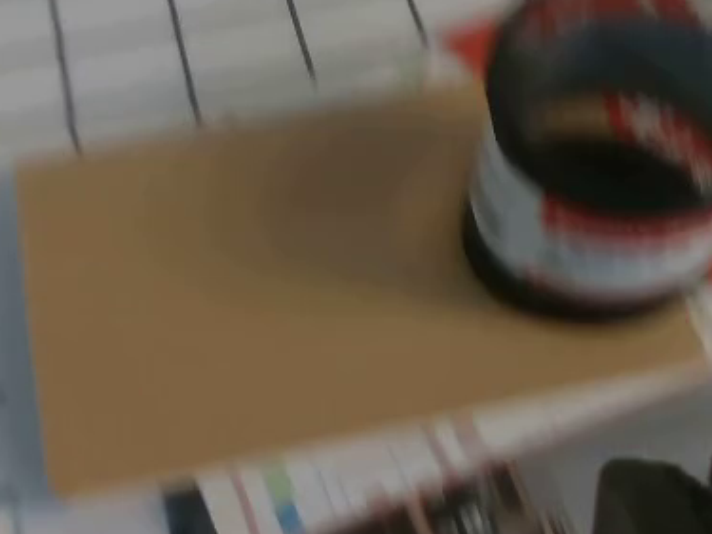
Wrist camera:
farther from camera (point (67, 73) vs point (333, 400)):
point (67, 73)
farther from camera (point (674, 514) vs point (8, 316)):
point (8, 316)
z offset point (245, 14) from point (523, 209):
152 mm
